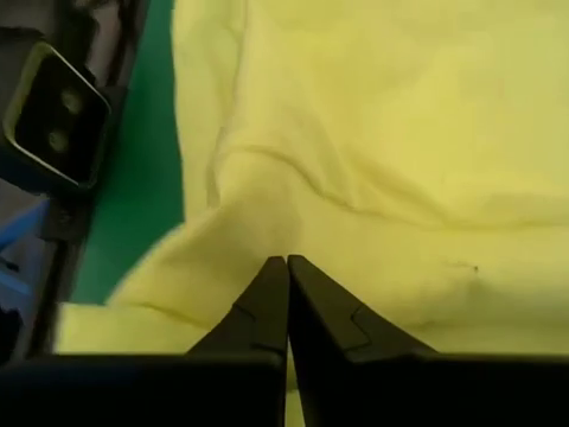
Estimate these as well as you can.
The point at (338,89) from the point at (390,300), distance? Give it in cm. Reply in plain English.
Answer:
8.8 centimetres
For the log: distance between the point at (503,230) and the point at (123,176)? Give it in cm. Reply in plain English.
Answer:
My estimate is 14.9 centimetres.
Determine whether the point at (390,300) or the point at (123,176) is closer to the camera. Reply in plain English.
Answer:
The point at (390,300) is closer to the camera.
